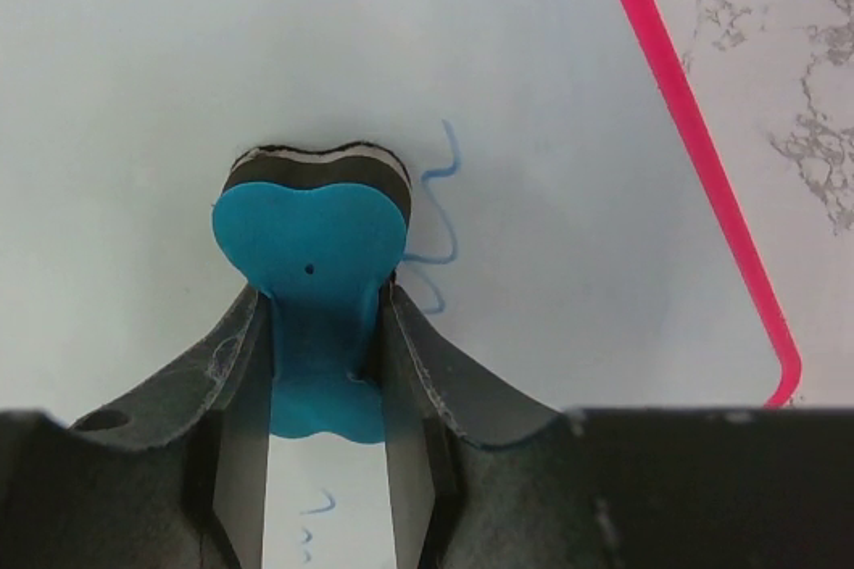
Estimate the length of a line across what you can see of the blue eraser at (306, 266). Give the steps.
Actual size ≈ 6.6 cm
Endpoints: (293, 436), (315, 152)
Size in pixels = √((315 - 293)² + (436 - 152)²) = 285 px
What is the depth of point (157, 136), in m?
0.143
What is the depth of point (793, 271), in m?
0.239
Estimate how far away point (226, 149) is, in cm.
14.4
